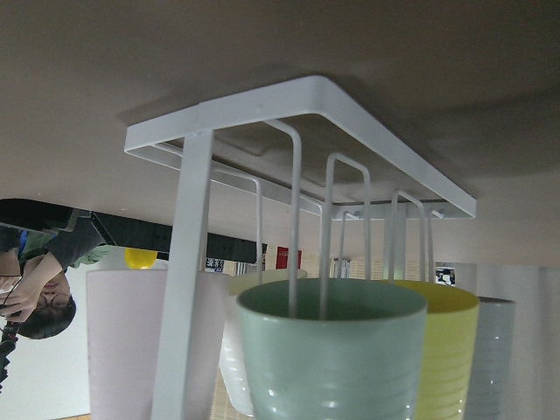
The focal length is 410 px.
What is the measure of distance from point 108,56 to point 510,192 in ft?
0.879

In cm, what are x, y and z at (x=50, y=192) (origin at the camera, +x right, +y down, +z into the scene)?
(-26.3, -2.3, 46.5)

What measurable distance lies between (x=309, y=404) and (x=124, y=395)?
9.4 cm

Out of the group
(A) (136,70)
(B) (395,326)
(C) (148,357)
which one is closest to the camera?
(B) (395,326)

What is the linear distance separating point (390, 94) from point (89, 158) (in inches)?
9.18

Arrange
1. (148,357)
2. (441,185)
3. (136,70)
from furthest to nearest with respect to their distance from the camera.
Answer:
(441,185) > (148,357) > (136,70)

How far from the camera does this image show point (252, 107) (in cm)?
16.3

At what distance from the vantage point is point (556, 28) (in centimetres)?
11.2

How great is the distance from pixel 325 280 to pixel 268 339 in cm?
5.4

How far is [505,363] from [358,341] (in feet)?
0.571

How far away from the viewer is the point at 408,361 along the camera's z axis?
0.465 feet

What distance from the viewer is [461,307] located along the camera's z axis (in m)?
0.212

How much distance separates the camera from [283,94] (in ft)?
0.504

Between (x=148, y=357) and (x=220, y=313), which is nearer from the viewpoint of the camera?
(x=148, y=357)

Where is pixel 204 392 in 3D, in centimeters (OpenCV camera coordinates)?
(-3.8, 8.9, 20.1)

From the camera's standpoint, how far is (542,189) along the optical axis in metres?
0.272

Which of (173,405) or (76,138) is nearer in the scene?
(173,405)

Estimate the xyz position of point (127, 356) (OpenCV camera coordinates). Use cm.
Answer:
(-6.9, 6.5, 18.4)

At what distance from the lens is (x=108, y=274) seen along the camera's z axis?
0.191 metres

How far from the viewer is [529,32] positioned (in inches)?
4.51

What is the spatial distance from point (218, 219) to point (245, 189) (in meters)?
0.274

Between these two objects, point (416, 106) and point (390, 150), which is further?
point (390, 150)

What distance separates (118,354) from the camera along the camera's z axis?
0.606 feet
